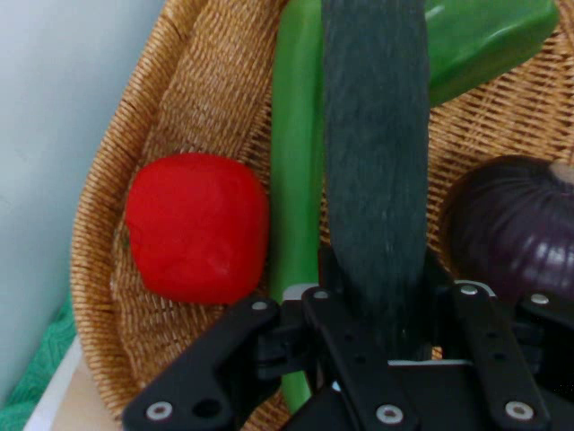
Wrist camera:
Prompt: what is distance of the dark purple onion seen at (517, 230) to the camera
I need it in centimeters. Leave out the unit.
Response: 22.6

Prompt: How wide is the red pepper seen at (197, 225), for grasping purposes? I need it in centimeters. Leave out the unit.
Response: 7.0

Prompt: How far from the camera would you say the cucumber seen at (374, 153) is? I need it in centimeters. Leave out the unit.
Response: 15.7

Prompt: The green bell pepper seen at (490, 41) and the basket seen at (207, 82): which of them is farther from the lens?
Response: basket

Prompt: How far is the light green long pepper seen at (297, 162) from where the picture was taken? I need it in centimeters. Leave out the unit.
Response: 29.1

